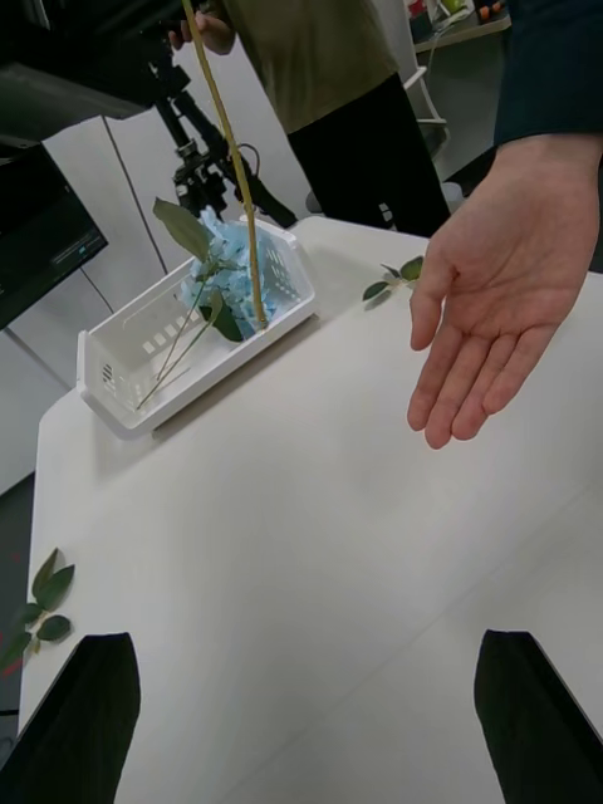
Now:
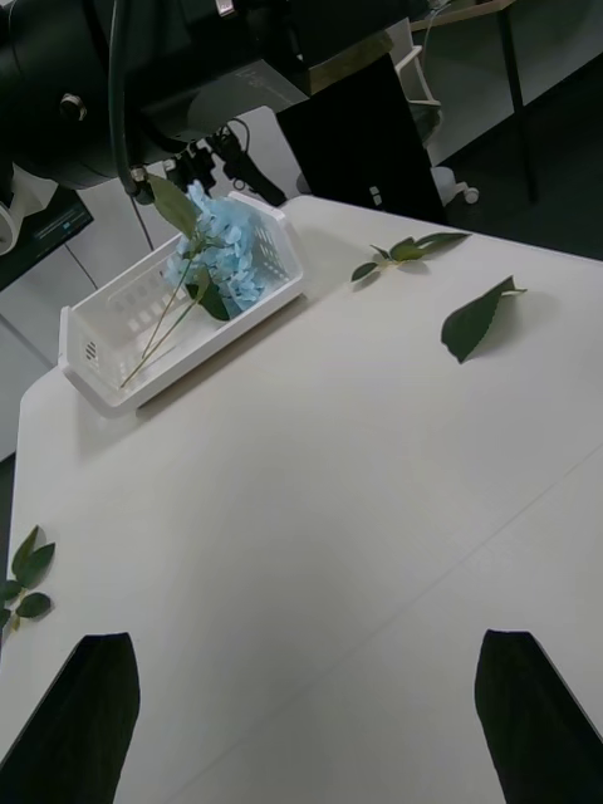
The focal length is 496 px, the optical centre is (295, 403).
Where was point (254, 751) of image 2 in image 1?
[275, 777]
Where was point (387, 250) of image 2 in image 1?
[398, 269]
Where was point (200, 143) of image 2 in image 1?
[211, 168]
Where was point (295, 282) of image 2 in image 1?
[307, 302]
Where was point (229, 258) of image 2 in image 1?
[241, 280]
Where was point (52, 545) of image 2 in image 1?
[71, 567]
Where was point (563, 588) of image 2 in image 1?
[584, 609]
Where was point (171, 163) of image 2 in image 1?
[183, 189]
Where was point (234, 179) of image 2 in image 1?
[245, 202]
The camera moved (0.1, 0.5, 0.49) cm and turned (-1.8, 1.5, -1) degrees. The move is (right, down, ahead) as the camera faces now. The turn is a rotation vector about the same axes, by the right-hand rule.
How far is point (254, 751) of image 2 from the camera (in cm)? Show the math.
Same point in image 1: (275, 777)
Lens distortion: too large to triangulate
Estimated depth ~ 32.2 cm
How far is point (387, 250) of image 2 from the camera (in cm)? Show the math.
Same point in image 1: (398, 269)
Lens distortion: small
Corrected for the turn = (398, 269) rotated by (1.8, -1.5, 1) degrees = (388, 255)
Parallax in y = 255 - 250 = 5 px, too small to triangulate
Estimated depth ~ 70.8 cm
